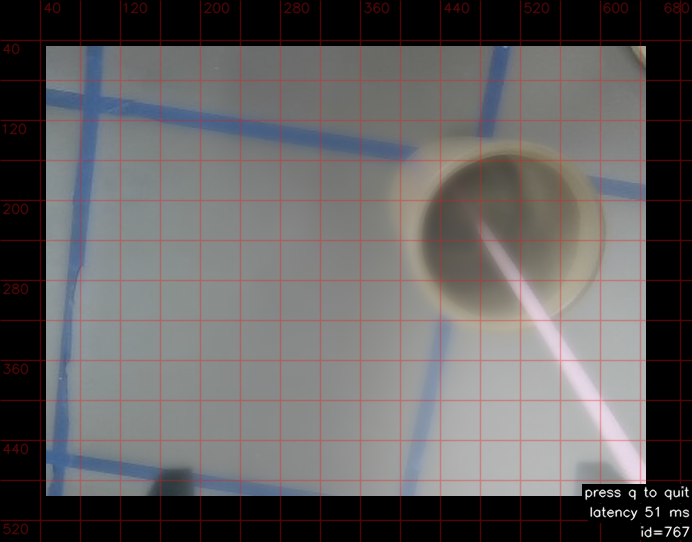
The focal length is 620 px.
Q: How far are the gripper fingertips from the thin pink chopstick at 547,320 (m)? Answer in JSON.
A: {"value_m": 0.127}
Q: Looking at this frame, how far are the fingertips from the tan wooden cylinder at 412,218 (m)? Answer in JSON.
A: {"value_m": 0.126}
